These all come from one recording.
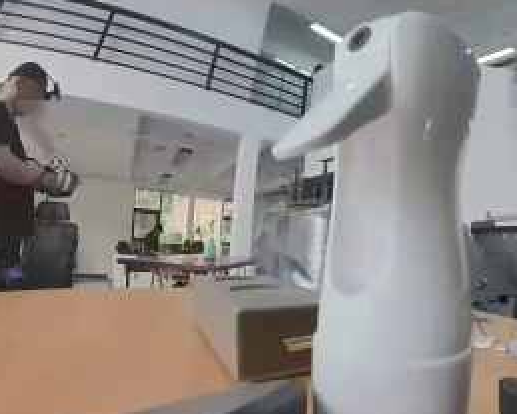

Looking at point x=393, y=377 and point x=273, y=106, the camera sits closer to point x=393, y=377.
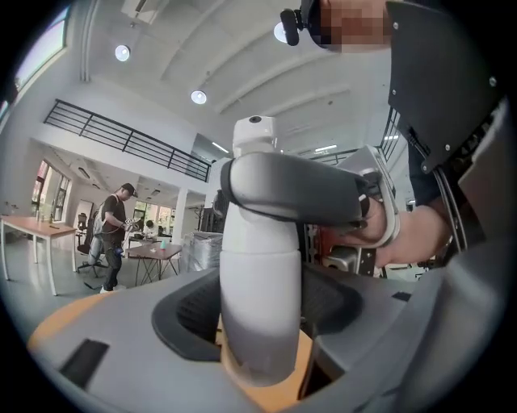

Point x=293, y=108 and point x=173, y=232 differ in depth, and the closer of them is point x=173, y=232.
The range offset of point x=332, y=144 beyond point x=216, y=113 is 131.7 centimetres.
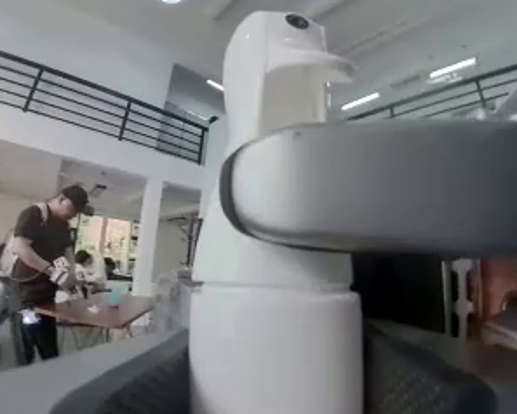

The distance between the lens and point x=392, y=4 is 521.5 centimetres.
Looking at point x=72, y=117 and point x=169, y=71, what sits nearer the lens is point x=72, y=117.
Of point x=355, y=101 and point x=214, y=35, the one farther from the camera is point x=355, y=101.
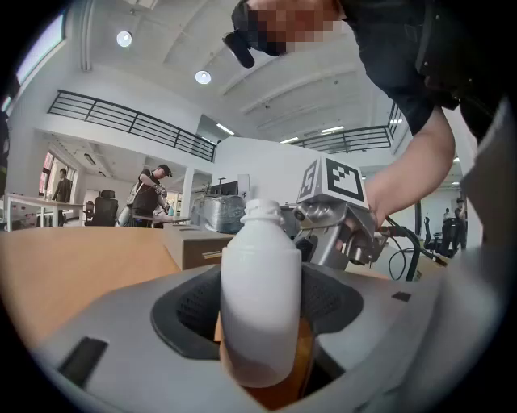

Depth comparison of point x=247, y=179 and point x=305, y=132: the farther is point x=305, y=132.
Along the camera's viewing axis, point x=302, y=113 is 646.1 centimetres out.
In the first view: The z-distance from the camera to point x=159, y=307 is 76.0 centimetres.
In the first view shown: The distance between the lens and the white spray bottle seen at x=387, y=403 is 8.7 centimetres.
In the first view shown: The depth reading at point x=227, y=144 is 671.4 centimetres.
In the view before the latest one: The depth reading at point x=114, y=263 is 974.2 centimetres.
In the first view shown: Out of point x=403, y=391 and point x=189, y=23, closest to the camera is point x=403, y=391.
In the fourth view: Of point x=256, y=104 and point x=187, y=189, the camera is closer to point x=187, y=189.
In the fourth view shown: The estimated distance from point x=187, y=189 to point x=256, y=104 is 631.0 centimetres.
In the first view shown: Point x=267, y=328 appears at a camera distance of 35.9 centimetres.
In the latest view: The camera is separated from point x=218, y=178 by 534.8 centimetres.
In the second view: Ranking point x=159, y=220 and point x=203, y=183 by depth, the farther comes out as point x=159, y=220.
